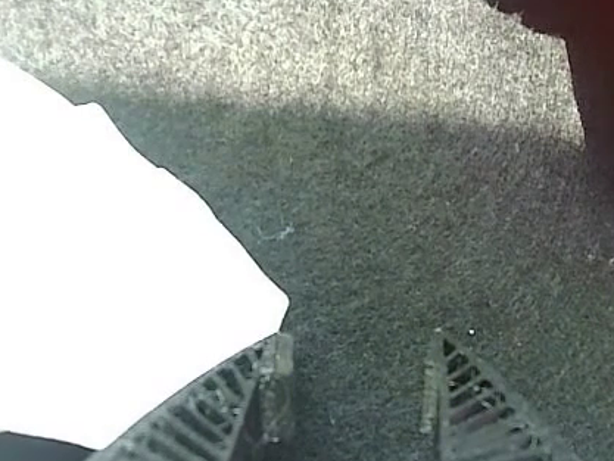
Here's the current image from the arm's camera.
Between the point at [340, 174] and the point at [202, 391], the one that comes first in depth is the point at [202, 391].
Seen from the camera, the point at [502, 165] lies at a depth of 17.5 cm.
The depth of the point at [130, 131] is 16.9 cm.
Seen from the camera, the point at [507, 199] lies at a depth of 17.4 cm.
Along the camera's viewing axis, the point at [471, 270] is 17.0 cm out.
